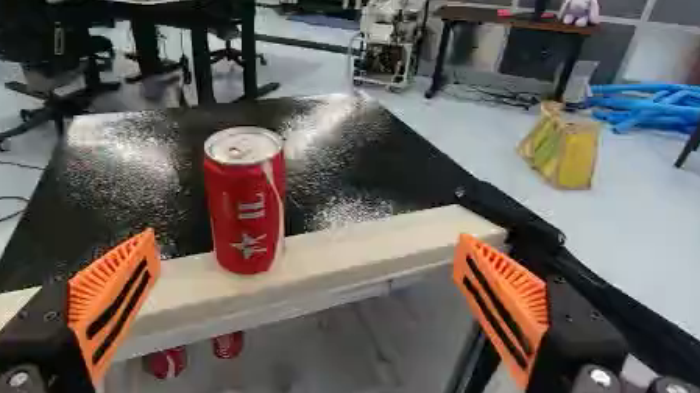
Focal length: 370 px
Between the red can at (245,201) and the plush toy at (577,10), which is at greater depth? Tell me briefly. Answer: The plush toy.
I'm curious how wide the red can at (245,201) is. Give it in inches. Tell me briefly. Answer: I'd say 2.1 in.
What is the longest measurement of the red can at (245,201) (inches)? Tell me briefly. Answer: It measures roughly 4.4 in.
In the actual world, the plush toy at (577,10) is how far from the fridge at (334,147) (inches)? Tell me briefly. Answer: About 116.6 in, straight-line.
How far is the red can at (245,201) located from the yellow bag at (562,147) (inches)? Tell me briefly. Answer: The distance is about 83.2 in.
